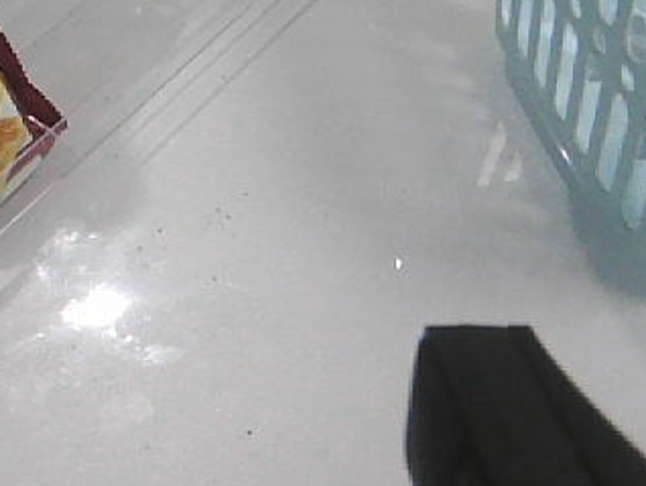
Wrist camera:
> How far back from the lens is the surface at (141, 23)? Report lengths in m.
Looks like 0.499 m.
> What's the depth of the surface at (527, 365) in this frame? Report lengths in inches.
Depth: 4.2 in.
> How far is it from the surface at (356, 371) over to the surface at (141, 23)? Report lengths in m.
That's roughly 0.220 m.
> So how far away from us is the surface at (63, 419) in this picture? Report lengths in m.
That's 0.380 m.
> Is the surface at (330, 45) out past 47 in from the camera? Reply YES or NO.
NO
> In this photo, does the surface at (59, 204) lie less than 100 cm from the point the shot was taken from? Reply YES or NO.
YES
